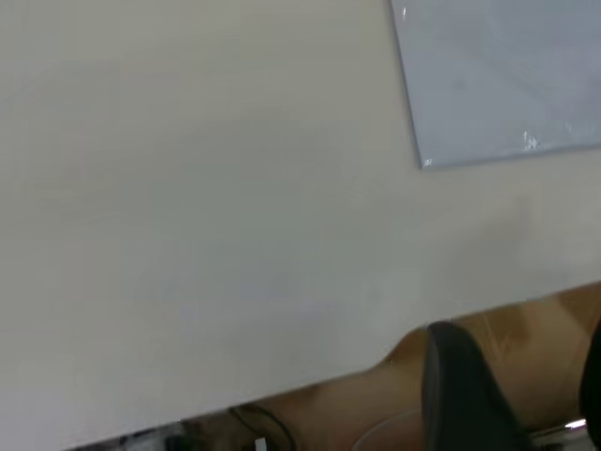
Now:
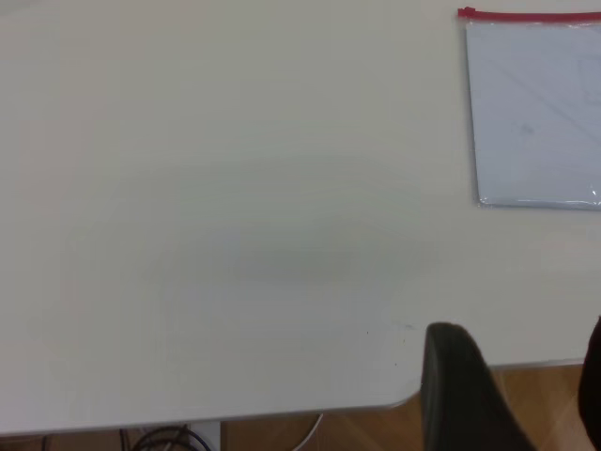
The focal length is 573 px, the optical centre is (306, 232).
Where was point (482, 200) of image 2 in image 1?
[424, 164]
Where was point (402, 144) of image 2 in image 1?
[339, 119]
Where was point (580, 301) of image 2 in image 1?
[519, 247]
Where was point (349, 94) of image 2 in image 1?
[280, 74]
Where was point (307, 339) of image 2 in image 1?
[282, 329]
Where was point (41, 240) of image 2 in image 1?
[11, 279]
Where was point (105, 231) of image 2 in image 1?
[71, 260]
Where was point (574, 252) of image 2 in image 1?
[510, 201]
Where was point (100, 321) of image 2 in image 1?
[88, 348]
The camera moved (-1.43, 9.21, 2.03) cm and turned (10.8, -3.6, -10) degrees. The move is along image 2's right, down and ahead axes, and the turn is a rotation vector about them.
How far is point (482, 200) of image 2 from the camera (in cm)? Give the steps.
In image 1: (424, 164)
Lens distortion: small
Without the rotation = (424, 164) rotated by (-10.8, 3.6, 10) degrees = (463, 297)
Shift in y = 297 - 200 = 97 px
Pixels from centre = 297 - 232 = 65 px
Depth = (focal length * move down - pixels from centre * move ahead) / shift = (573 * 9.21 - 65 * 2.03) / 97 = (5277.33 - 131.95) / 97 = 5145.38 / 97 = 53.0 cm
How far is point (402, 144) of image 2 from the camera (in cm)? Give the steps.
In image 1: (339, 119)
Lens distortion: small
Without the rotation = (339, 119) rotated by (-10.8, 3.6, 10) degrees = (384, 238)
Shift in y = 238 - 144 = 94 px
Pixels from centre = 238 - 232 = 6 px
Depth = (focal length * move down - pixels from centre * move ahead) / shift = (573 * 9.21 - 6 * 2.03) / 94 = (5277.33 - 12.18) / 94 = 5265.15 / 94 = 56.0 cm
